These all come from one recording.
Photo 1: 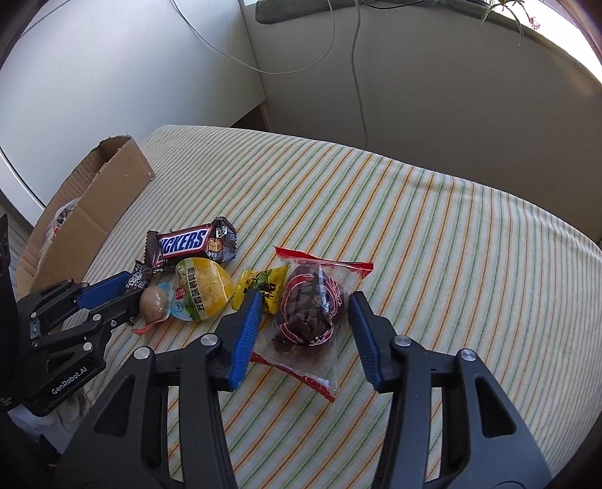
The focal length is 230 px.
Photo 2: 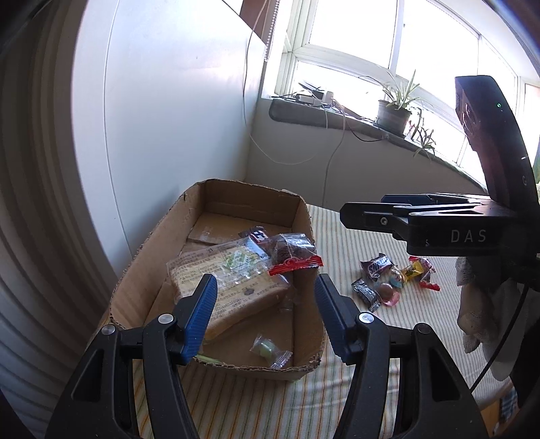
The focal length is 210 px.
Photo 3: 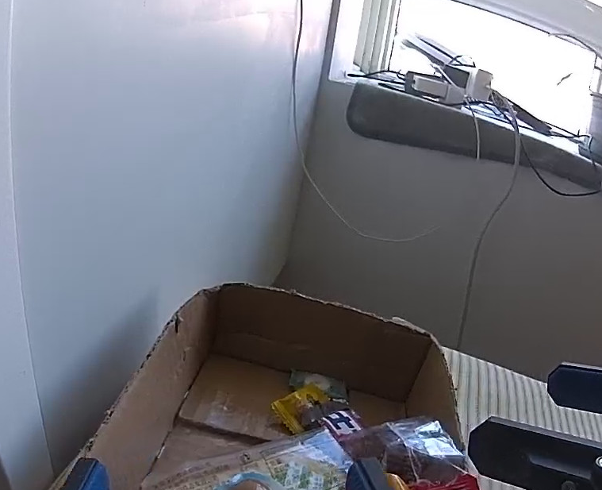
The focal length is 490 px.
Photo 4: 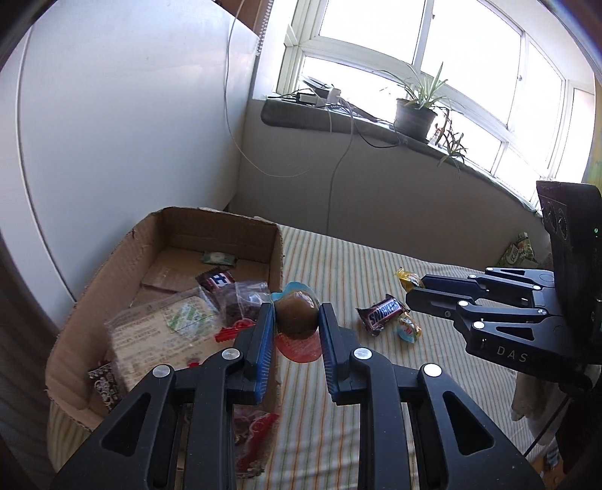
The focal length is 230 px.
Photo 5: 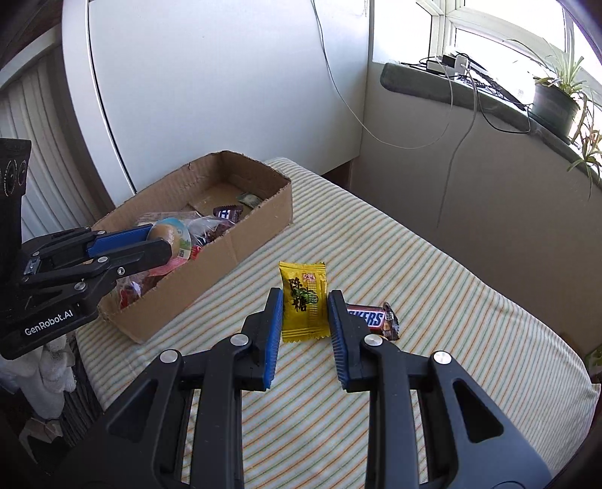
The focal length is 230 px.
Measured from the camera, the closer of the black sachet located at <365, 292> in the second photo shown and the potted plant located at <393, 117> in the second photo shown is the black sachet.
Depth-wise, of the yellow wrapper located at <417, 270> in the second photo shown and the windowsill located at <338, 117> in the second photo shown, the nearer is the yellow wrapper.
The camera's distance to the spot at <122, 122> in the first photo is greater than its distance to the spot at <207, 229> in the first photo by 5.6 inches.
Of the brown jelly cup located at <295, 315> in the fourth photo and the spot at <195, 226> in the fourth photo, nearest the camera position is the brown jelly cup located at <295, 315> in the fourth photo.
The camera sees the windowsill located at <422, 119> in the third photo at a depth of 27.5 inches.
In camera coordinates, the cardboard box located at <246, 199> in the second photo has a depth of 13.0 inches.
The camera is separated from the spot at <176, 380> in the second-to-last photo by 2.5 inches.
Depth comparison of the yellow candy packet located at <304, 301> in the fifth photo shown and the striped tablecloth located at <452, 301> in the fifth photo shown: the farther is the striped tablecloth.
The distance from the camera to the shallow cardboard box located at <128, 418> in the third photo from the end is 8.4 inches.
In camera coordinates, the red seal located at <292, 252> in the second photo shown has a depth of 8.1 inches.
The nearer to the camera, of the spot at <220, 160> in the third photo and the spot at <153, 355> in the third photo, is the spot at <153, 355> in the third photo.
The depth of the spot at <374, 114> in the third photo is 28.1 inches.
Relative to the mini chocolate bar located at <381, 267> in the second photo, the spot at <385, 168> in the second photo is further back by 14.7 inches.
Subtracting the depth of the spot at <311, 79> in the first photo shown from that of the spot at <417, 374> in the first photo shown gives -16.4 inches.
